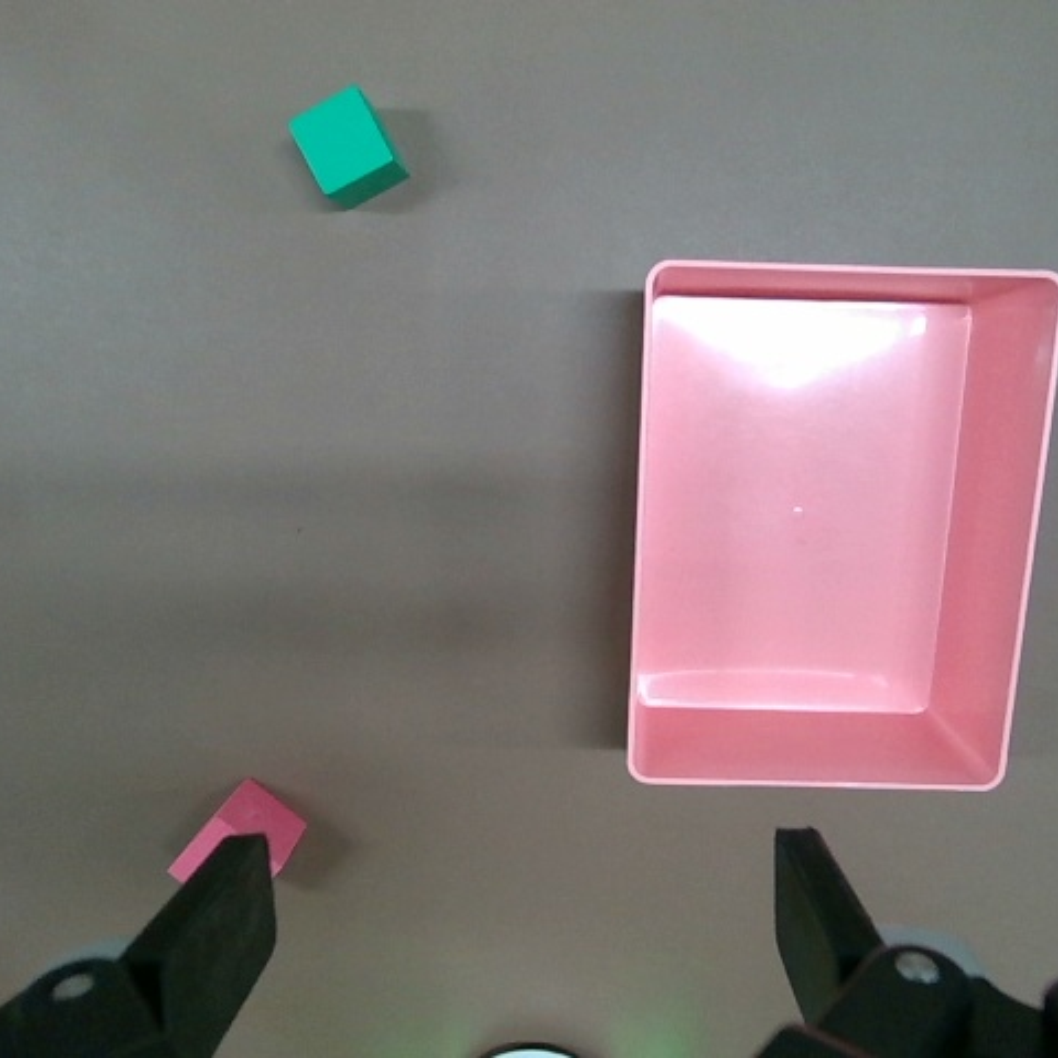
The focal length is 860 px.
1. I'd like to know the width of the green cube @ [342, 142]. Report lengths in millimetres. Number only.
50
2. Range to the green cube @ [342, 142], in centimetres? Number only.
51.2
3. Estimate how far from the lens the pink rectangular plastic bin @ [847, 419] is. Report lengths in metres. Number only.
0.591
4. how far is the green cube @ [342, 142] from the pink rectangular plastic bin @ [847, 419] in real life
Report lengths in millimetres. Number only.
373
